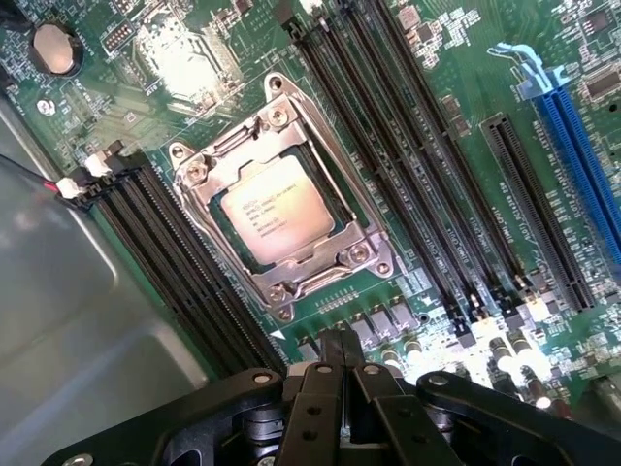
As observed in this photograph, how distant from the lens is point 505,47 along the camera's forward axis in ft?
0.42

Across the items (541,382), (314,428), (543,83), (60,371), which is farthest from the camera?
(541,382)

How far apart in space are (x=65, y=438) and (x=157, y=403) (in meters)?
0.05

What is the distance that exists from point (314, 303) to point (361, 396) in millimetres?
93

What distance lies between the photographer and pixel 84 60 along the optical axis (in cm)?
17.5

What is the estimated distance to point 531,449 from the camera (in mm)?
79

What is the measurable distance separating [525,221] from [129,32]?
192 mm

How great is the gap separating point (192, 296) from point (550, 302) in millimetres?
172

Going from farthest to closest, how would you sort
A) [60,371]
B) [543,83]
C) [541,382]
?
[541,382]
[60,371]
[543,83]

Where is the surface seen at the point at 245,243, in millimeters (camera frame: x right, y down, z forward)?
(-31, 3, 184)

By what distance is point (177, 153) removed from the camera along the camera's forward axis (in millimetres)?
183

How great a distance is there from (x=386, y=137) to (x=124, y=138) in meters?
0.12

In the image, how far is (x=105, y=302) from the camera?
187 millimetres

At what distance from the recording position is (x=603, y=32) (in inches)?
5.43

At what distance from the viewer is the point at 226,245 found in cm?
18.8

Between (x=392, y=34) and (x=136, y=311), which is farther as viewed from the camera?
(x=136, y=311)

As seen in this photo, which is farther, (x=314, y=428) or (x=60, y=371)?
(x=60, y=371)

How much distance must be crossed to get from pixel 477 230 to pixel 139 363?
0.567 feet

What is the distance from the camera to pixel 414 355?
18.4 centimetres

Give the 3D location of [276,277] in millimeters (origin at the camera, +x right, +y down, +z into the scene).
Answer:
(-16, 19, 184)

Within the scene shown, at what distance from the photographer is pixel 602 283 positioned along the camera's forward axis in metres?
0.17

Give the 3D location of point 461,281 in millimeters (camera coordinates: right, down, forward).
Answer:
(68, 20, 172)

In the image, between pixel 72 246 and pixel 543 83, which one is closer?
pixel 543 83
